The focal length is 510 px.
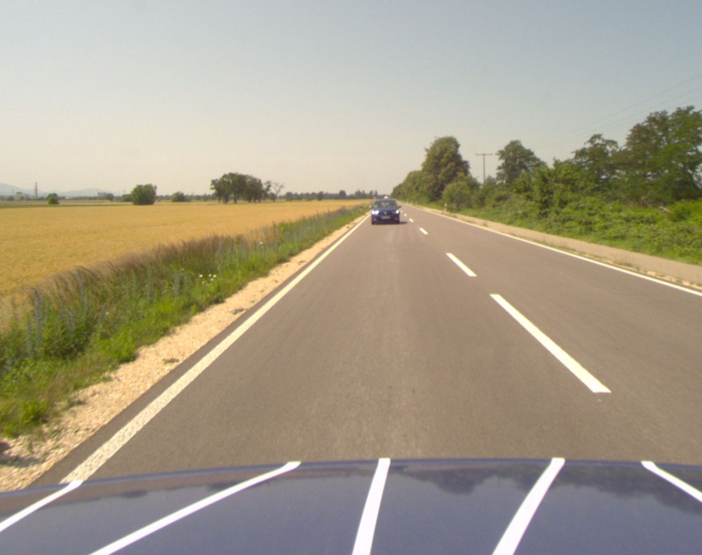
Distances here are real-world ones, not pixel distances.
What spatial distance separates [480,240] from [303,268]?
8623 mm

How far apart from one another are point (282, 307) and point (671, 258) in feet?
41.0

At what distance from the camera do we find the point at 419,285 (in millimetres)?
9651

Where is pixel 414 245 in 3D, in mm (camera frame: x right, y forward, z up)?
(2222, 17440, 1125)

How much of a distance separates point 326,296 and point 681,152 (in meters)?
56.9

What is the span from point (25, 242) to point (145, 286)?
70.6 feet

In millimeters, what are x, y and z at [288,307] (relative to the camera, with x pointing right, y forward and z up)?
(-946, 8273, -432)

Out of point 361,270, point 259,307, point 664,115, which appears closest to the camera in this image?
point 259,307

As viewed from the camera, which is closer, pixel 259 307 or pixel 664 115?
pixel 259 307

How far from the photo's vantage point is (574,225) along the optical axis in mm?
24732

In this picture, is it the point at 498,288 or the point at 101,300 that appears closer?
the point at 101,300

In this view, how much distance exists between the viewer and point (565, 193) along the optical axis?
27.8 meters

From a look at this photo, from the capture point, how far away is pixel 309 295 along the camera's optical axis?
919 cm

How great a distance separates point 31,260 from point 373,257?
41.1 ft

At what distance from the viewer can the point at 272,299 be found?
29.5 ft

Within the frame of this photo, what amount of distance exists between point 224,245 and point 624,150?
7227cm

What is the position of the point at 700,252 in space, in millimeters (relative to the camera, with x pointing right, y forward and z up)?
(10445, 14700, 724)

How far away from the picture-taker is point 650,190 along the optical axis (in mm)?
57155

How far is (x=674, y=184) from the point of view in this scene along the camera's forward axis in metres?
52.9

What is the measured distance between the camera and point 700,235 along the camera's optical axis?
636 inches

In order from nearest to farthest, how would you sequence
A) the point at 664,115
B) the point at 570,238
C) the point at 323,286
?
1. the point at 323,286
2. the point at 570,238
3. the point at 664,115

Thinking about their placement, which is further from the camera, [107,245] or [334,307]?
[107,245]

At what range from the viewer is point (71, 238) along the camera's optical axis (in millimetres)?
29641
